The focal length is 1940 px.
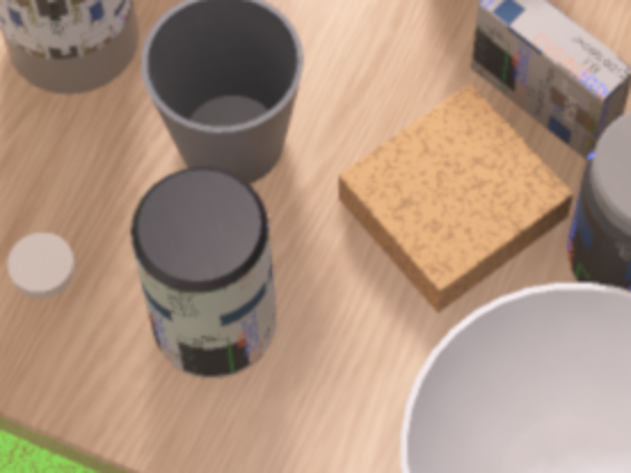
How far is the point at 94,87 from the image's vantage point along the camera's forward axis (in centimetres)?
109.4

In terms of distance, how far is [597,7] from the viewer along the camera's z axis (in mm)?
1114

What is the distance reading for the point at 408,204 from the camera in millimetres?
1029

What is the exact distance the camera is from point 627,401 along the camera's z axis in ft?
3.29

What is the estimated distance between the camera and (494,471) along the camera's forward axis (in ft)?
3.26
